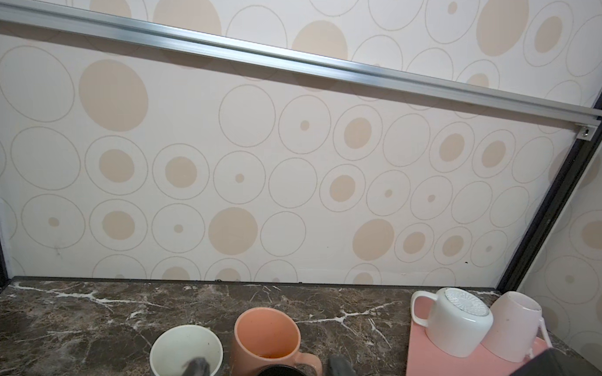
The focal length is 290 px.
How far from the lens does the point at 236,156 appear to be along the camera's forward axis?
1.839 feet

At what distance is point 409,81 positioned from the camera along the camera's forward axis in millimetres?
571

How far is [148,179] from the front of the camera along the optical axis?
20.60 inches

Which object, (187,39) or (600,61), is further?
(600,61)

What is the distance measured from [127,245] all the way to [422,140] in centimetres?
64.4

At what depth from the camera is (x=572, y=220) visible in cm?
76.9

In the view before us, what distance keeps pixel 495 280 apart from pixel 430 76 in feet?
1.972

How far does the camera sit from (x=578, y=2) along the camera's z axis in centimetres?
64.6

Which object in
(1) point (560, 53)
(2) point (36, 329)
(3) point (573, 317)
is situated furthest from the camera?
(3) point (573, 317)

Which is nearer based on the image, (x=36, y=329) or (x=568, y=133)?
(x=36, y=329)

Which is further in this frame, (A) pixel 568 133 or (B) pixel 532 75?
(A) pixel 568 133

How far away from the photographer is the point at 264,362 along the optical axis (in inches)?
13.33

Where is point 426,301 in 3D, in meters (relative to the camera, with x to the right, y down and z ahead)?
(0.282, 0.246, 0.694)

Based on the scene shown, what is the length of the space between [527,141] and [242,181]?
644 millimetres

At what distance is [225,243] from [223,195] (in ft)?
0.336

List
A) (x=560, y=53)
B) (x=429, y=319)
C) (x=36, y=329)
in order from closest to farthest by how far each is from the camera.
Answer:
(x=36, y=329) → (x=429, y=319) → (x=560, y=53)

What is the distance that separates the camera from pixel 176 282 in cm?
56.7

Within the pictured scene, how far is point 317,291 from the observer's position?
64.1 cm

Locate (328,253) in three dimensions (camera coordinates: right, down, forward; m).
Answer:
(0.061, 0.147, 0.695)

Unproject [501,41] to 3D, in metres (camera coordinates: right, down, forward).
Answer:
(0.377, -0.258, 0.629)

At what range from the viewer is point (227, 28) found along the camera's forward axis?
1.583 feet

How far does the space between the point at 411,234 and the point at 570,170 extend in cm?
38.7

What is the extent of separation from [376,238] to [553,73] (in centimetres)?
47.6
